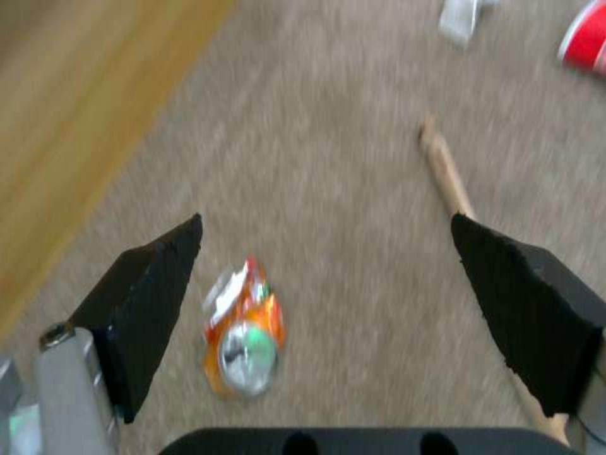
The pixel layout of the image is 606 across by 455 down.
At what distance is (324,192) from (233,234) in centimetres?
10.9

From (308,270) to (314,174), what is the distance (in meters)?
0.088

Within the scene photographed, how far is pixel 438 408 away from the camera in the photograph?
248 mm

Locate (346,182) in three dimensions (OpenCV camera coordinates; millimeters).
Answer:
(48, -37, 338)

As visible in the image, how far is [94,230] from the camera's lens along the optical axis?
0.401m

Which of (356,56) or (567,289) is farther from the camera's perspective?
(356,56)

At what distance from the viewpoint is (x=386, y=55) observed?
1.250 ft

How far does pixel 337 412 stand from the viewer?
266mm

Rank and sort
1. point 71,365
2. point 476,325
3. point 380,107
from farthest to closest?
point 380,107 > point 476,325 > point 71,365

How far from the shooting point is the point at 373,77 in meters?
0.376

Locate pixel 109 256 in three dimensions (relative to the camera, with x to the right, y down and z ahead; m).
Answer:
(-0.249, 0.029, 0.389)

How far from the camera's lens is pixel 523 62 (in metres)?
0.330

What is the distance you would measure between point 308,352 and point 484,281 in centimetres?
20.7

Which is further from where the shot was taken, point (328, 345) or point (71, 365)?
point (328, 345)

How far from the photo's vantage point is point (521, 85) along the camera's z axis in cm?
32.2

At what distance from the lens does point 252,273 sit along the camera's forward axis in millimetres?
303

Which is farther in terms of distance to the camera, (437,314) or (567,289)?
(437,314)

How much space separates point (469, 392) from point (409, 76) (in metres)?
0.263

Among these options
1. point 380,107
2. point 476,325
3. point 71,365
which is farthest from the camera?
point 380,107

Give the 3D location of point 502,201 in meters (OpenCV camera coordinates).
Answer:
(0.190, -0.018, 0.288)

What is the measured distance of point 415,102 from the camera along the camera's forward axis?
0.349 metres

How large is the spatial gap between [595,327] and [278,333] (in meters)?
0.241
